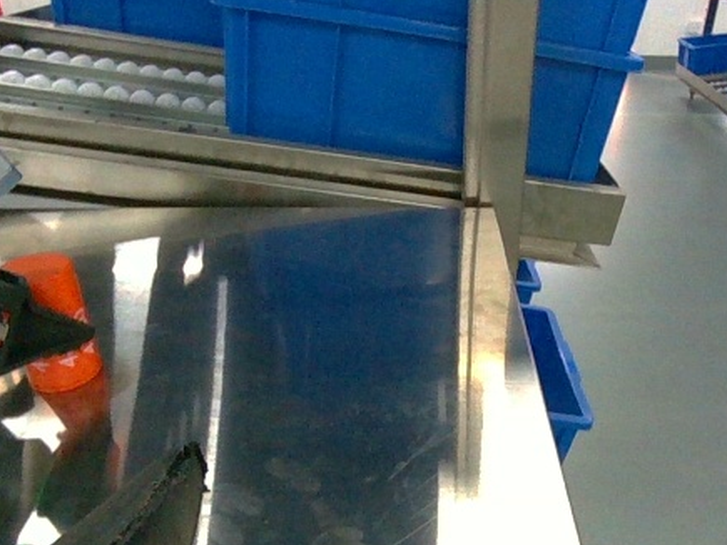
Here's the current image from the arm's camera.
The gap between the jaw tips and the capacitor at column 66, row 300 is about 39.8 centimetres.
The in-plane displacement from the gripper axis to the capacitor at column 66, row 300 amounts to 23.4 centimetres to the left and 13.7 centimetres down.
